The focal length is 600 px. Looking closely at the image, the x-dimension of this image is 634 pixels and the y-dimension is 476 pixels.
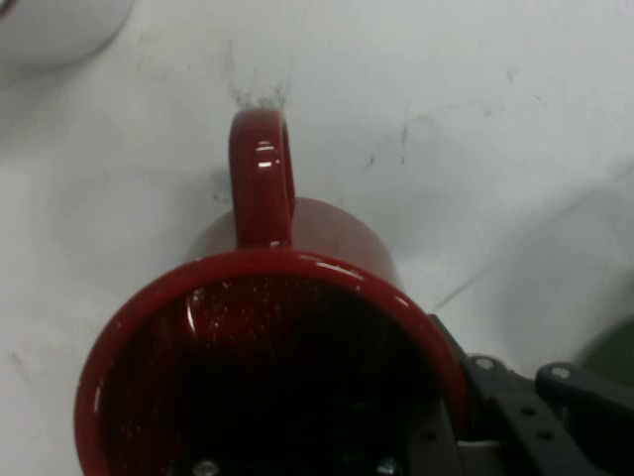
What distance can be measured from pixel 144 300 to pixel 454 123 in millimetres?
146

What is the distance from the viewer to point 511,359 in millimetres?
242

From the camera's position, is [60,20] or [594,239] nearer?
[60,20]

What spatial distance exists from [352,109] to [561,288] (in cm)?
10.7

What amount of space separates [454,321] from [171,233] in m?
0.12

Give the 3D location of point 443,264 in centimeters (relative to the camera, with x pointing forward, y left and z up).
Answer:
(23.7, -5.0, -1.1)

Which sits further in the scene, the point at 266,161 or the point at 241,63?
the point at 241,63

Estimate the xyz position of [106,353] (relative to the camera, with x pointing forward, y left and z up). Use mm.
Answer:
(125, 44, -24)

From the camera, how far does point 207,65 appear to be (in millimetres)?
228

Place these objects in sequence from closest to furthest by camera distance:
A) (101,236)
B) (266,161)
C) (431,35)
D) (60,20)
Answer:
1. (266,161)
2. (60,20)
3. (431,35)
4. (101,236)

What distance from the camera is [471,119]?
0.23 m

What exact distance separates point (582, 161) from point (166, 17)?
16.4 centimetres

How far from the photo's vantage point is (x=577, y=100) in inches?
8.69

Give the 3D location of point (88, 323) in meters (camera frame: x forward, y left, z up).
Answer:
(0.253, 0.096, -0.036)

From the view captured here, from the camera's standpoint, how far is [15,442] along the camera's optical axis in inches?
10.50

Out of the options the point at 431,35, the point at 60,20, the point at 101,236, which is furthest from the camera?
the point at 101,236

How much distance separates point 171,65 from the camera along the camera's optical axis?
9.03 inches

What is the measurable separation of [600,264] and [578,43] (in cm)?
8.3

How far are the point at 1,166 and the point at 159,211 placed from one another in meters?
0.07

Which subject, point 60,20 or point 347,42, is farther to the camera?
point 347,42

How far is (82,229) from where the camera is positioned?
245 millimetres

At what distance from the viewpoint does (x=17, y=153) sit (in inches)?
9.46

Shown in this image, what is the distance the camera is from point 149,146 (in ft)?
0.78
